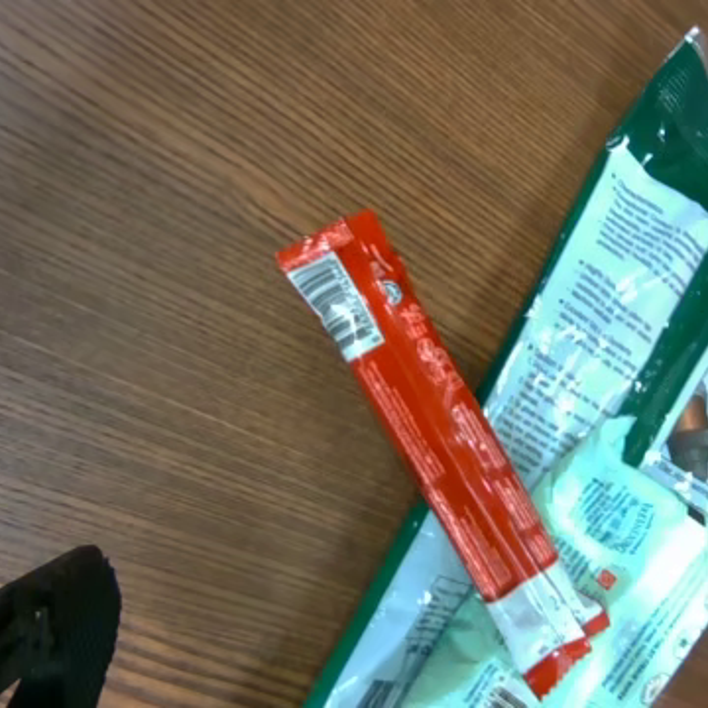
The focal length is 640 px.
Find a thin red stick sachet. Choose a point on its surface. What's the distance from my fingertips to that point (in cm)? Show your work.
Where the fingertips would meet: at (444, 581), depth: about 9.5 cm
Thin red stick sachet: at (341, 266), depth: about 19.0 cm
Forward = object depth - fingertip depth = 19.0 - 9.5 = 9.5 cm
Right of the fingertips: about -3.1 cm
Down from the fingertips: about -6.0 cm
Straight-line distance = sqrt(forward^2 + right^2 + down^2) = sqrt(9.5^2 + (-3.1)^2 + (-6.0)^2) = 11.7 cm
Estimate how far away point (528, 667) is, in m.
0.191
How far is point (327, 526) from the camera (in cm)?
20.5
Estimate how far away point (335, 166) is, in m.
0.193
